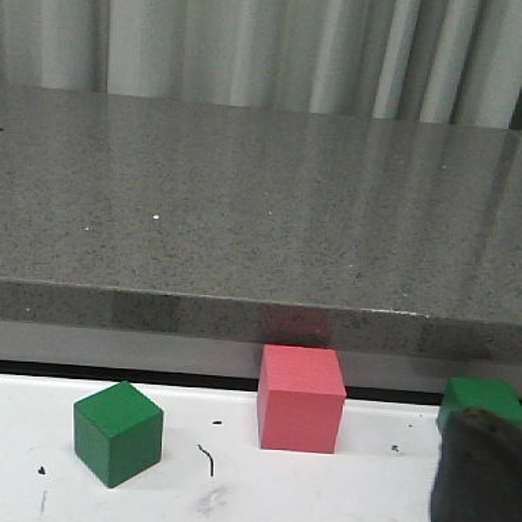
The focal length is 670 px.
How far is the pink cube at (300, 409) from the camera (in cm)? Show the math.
Actual size ≈ 8.2 cm
Endpoints: (297, 451), (305, 348)
Size in the image = √((305 - 297)² + (451 - 348)²) = 103 px
Depth = focal length · actual size / size in the image = 670 · 8.2 / 103 = 53.3 cm
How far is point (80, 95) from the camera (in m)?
1.050
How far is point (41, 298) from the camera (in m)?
0.549
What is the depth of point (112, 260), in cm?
58.3
